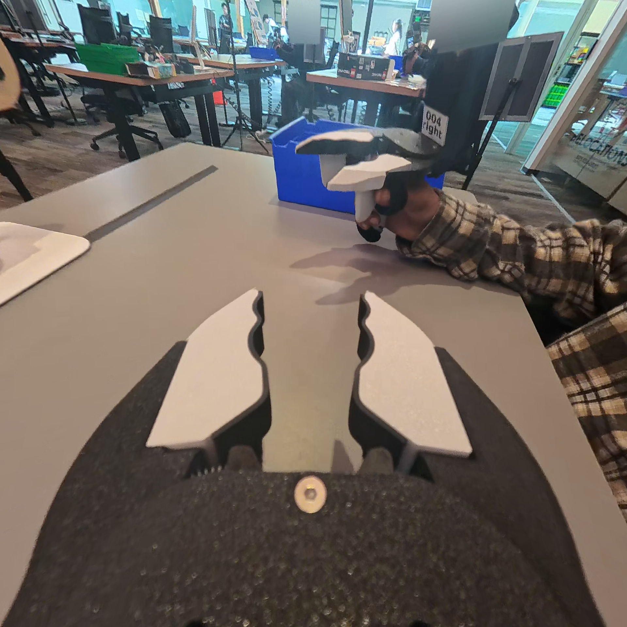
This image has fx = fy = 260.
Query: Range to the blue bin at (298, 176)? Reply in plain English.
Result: The blue bin at (298, 176) lies at roughly 18.0 in from the camera.
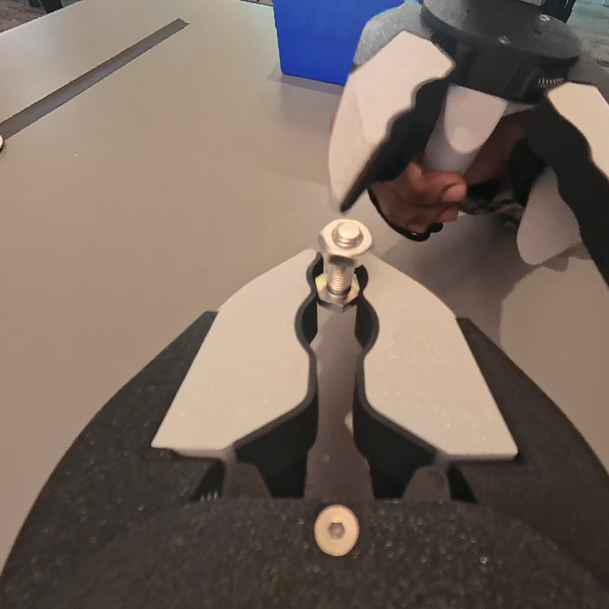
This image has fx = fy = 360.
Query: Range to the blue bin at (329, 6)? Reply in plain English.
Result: The blue bin at (329, 6) lies at roughly 14.6 in from the camera.
